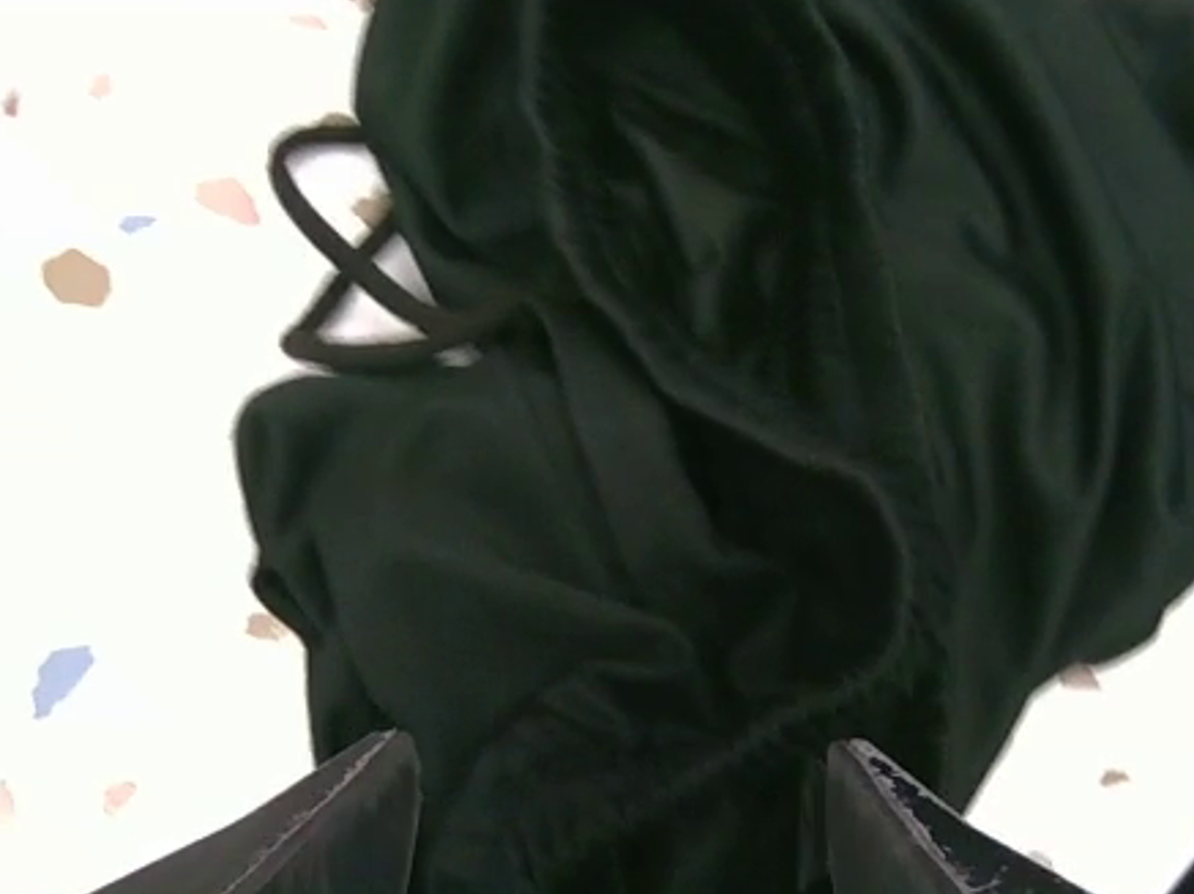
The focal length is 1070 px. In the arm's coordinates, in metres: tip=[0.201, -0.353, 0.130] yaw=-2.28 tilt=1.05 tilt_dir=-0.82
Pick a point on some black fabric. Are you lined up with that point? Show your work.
Black fabric: at (930, 302)
Spot straight below the gripper: (548, 775)
Error right in the image ≈ 0.088 m
Error up in the image ≈ 0.117 m
Image right, in the arm's axes = (cos(yaw), sin(yaw)) = (cos(-2.28), sin(-2.28)) = (-0.651, -0.759)
Image up, in the arm's axes = (-sin(yaw), cos(yaw)) = (0.759, -0.651)
Move = error right × image right + error up × image up = 0.088 × (-0.651, -0.759) + 0.117 × (0.759, -0.651) = (0.032, -0.143) m
Goal = tip + move = (0.201, -0.353) + (0.032, -0.143) = (0.233, -0.496) m
Length of the move = √(0.032² + (-0.143)²) = 0.147 m
Lined up (within 0.02 m)? 0.147 ≥ 0.02, so no
